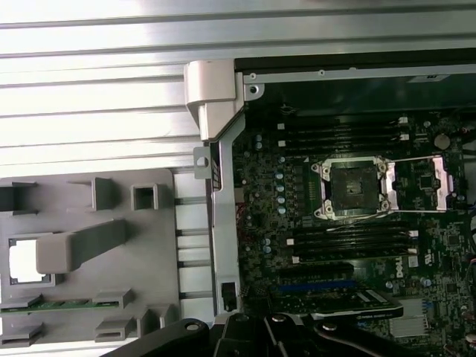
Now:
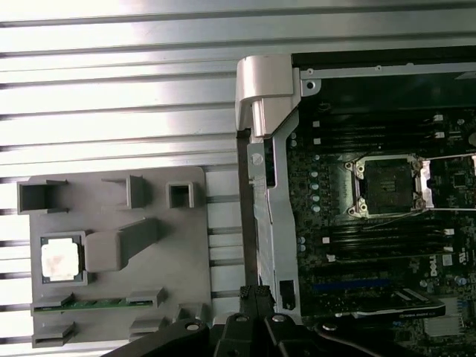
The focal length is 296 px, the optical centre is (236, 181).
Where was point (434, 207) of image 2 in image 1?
[399, 209]
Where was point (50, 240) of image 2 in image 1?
[18, 242]
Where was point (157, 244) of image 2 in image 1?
[124, 245]
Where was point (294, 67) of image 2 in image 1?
[236, 72]
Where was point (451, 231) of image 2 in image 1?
[415, 233]
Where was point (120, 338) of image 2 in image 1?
[87, 339]
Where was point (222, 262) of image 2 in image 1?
[191, 263]
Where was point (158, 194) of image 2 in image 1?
[126, 196]
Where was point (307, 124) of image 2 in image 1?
[272, 126]
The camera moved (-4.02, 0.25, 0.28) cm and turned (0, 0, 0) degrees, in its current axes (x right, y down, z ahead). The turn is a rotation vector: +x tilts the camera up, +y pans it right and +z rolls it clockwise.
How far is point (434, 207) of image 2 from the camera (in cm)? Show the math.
Same point in image 1: (399, 209)
Lens distortion: small
With the camera's turn undone = (399, 209) rotated by (0, 0, 0) degrees = (399, 209)
Shift in x = 399 - 434 = -35 px
Pixels from centre = 399 - 236 = 163 px
Depth = (focal length * move right - pixels from centre * move ahead) / shift = (296 * (-4.02) - 163 * 0.28) / (-35) = (-1189.92 - 45.64) / (-35) = -1235.56 / (-35) = 35.3 cm
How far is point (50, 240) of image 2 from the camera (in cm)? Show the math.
Same point in image 1: (18, 242)
Lens distortion: small
With the camera's turn undone = (18, 242) rotated by (0, 0, 0) degrees = (18, 242)
Shift in x = 18 - 50 = -32 px
Pixels from centre = 18 - 236 = -218 px
Depth = (focal length * move right - pixels from centre * move ahead) / shift = (296 * (-4.02) - (-218) * 0.28) / (-32) = (-1189.92 - (-61.04)) / (-32) = -1128.88 / (-32) = 35.3 cm
